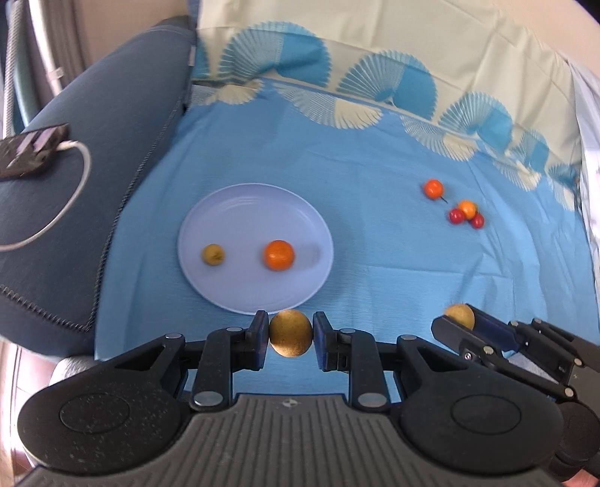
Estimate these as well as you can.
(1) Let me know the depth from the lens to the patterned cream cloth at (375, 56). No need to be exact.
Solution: The depth is 50 cm.
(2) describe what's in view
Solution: Two black grippers each hold a round tan item over a blue cloth with a plate and some small round fruits on it, next to a dark blue padded armrest.
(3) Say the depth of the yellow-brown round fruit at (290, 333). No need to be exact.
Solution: Roughly 13 cm from the viewpoint.
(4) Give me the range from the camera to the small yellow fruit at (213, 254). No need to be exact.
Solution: Its depth is about 32 cm.
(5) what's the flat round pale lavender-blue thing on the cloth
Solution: a plate
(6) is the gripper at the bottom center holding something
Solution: Yes, it has a round tan item between its fingers.
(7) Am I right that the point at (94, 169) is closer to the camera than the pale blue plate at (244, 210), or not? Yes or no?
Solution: Yes.
